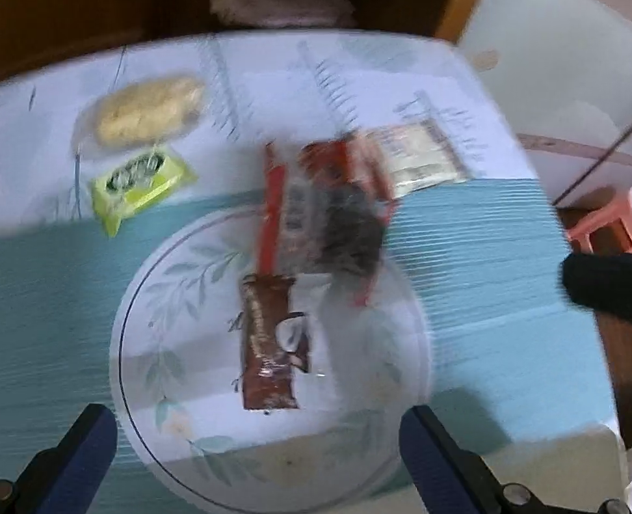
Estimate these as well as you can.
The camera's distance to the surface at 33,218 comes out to 24 centimeters.
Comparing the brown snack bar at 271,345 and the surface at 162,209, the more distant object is the surface at 162,209.
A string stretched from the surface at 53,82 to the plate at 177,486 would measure 37 centimeters.
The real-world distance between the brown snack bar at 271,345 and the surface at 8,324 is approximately 18 centimeters.
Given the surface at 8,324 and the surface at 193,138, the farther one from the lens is the surface at 193,138.
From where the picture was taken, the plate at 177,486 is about 19 centimeters away.
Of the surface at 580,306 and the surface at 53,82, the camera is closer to the surface at 580,306.
